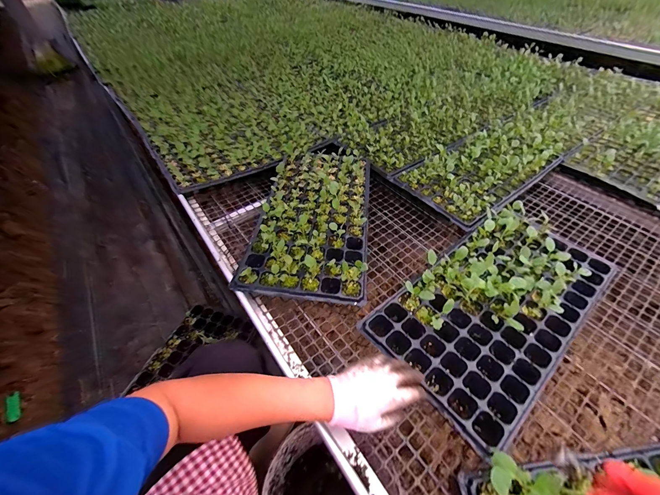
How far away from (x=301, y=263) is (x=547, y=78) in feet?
4.714

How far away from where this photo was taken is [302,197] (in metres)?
0.762

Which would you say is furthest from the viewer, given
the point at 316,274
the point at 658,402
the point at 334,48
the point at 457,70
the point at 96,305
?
the point at 334,48

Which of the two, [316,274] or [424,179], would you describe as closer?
[316,274]

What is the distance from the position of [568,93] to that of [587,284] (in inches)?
39.85

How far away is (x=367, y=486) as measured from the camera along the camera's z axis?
40.2 cm

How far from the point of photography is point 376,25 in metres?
1.860

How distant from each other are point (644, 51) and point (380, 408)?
2.284m

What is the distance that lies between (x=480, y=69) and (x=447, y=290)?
1.274 m

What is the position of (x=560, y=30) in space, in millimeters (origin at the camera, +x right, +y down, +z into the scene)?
(1382, -1299, 1672)

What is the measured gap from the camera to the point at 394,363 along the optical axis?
41.7cm

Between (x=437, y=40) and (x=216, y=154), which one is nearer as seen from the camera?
(x=216, y=154)

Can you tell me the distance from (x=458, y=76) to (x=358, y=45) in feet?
2.169

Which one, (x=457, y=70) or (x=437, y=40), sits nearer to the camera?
(x=457, y=70)

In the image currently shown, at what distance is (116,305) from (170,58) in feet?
4.391

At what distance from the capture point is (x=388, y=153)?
2.952ft

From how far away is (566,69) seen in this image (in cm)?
128.9

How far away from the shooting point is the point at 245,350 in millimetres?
493

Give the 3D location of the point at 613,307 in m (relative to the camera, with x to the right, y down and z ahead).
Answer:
(0.899, 0.191, 0.887)

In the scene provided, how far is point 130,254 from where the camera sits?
1.189 meters

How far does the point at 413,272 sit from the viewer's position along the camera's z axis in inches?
25.98

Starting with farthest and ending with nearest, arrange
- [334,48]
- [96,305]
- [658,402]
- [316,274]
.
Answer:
[334,48], [96,305], [658,402], [316,274]

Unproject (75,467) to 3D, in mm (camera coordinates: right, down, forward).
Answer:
(-202, 175, 222)
